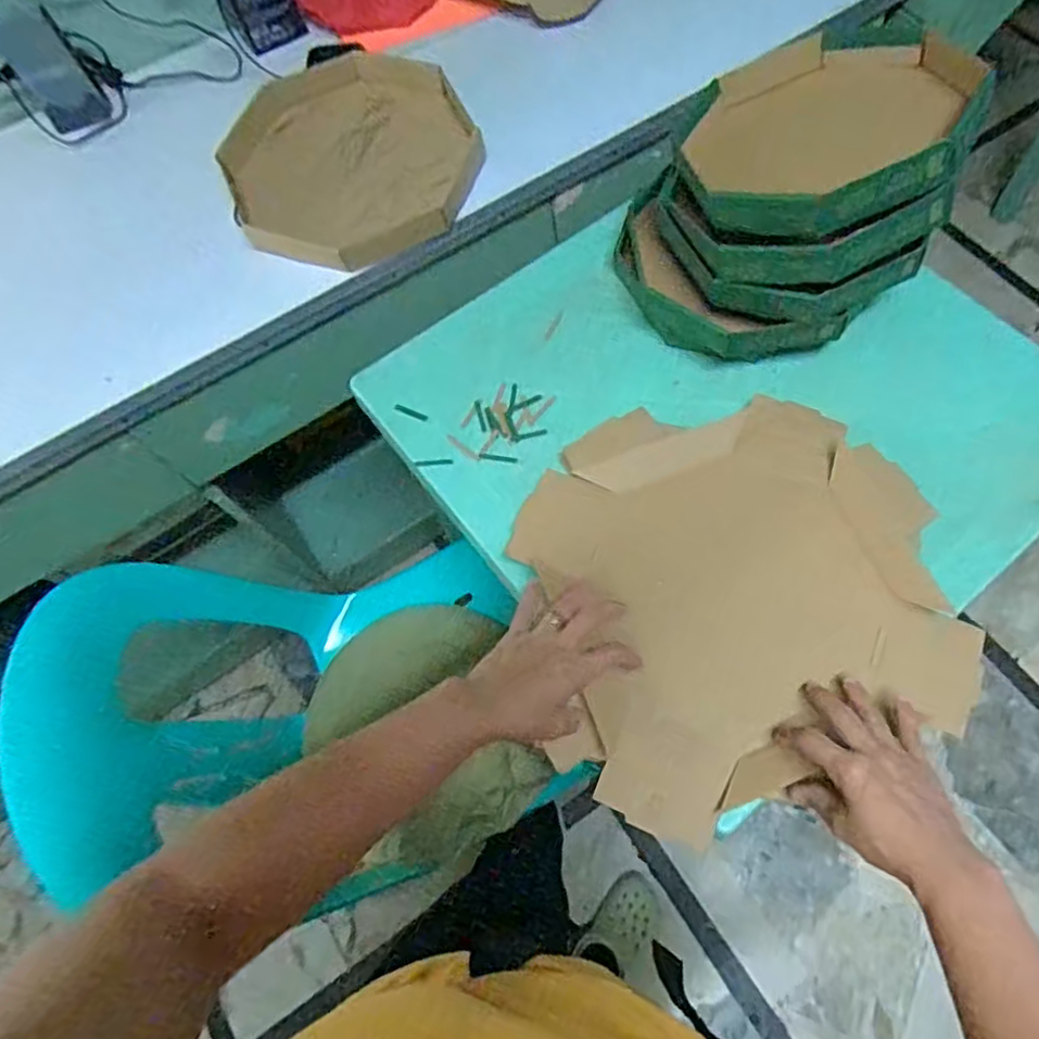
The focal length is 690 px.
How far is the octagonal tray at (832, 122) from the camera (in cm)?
63.6
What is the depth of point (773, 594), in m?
0.615
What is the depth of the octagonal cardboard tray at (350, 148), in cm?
84.1
